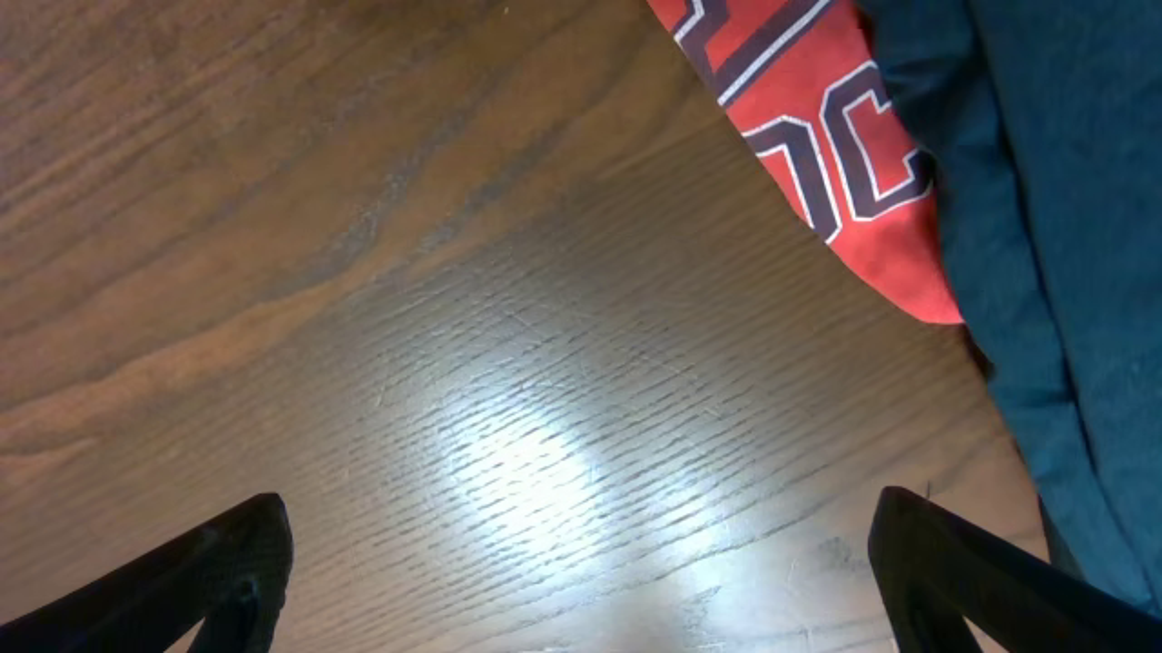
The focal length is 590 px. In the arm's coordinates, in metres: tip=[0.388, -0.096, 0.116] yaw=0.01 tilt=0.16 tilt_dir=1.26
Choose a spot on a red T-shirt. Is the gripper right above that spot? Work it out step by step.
Red T-shirt: pixel (776, 51)
Spot straight below the gripper: (560, 324)
Error right in the image ≈ 0.066 m
Error up in the image ≈ 0.090 m
Image right, in the arm's axes = (cos(yaw), sin(yaw)) = (cos(0.01), sin(0.01)) = (1.000, 0.010)
Image up, in the arm's axes = (-sin(yaw), cos(yaw)) = (-0.010, 1.000)
Move = error right · image right + error up · image up = 0.066 · (1.000, 0.010) + 0.090 · (-0.010, 1.000) = (0.065, 0.091) m
Target = tip + move = (0.388, -0.096) + (0.065, 0.091) = (0.453, -0.005) m
Distance to move = √(0.065² + 0.091²) = 0.112 m
Lined up (within 0.02 m)? 0.112 ≥ 0.02, so no
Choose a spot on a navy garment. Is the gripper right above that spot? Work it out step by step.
Navy garment: pixel (1023, 80)
Spot straight below the gripper: (560, 324)
Error right in the image ≈ 0.123 m
Error up in the image ≈ 0.080 m
Image right, in the arm's axes = (cos(yaw), sin(yaw)) = (cos(0.01), sin(0.01)) = (1.000, 0.010)
Image up, in the arm's axes = (-sin(yaw), cos(yaw)) = (-0.010, 1.000)
Move = error right · image right + error up · image up = 0.123 · (1.000, 0.010) + 0.080 · (-0.010, 1.000) = (0.122, 0.081) m
Target = tip + move = (0.388, -0.096) + (0.122, 0.081) = (0.510, -0.015) m
Distance to move = √(0.122² + 0.081²) = 0.146 m
Lined up (within 0.02 m)? 0.146 ≥ 0.02, so no
